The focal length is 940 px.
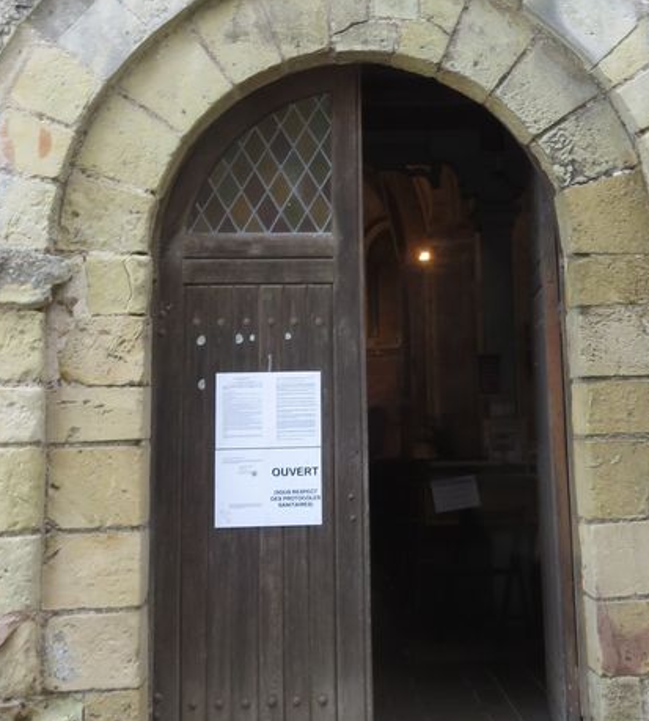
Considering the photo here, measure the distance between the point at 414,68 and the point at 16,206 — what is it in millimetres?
1618

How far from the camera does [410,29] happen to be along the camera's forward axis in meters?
3.64

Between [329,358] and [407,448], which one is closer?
[329,358]

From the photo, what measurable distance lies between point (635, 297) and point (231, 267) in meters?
1.59

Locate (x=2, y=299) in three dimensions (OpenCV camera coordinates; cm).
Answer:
(-115, -22, 338)

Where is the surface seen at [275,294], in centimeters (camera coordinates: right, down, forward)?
(-20, -27, 381)

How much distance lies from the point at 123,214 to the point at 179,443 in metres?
0.91

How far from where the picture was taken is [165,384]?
147 inches

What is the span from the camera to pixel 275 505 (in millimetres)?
3715

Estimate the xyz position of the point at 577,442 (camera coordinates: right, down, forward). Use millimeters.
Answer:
(964, 311, 3561)

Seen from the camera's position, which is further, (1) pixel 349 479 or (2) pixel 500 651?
(2) pixel 500 651

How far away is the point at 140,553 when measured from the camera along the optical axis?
11.2 ft

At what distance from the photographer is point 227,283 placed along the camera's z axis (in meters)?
3.80

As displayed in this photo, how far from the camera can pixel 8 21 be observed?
3.48 meters

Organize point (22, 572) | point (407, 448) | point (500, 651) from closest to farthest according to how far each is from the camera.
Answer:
point (22, 572)
point (500, 651)
point (407, 448)

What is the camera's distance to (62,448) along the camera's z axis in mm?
3431

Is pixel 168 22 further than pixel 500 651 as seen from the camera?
No

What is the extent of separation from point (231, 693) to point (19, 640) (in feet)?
2.79

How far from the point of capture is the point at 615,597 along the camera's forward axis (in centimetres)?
344

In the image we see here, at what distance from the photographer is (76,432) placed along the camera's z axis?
343cm

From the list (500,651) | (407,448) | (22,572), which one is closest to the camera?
(22,572)

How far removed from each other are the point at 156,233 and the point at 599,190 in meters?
1.74

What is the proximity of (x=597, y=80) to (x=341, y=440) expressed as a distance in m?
1.73
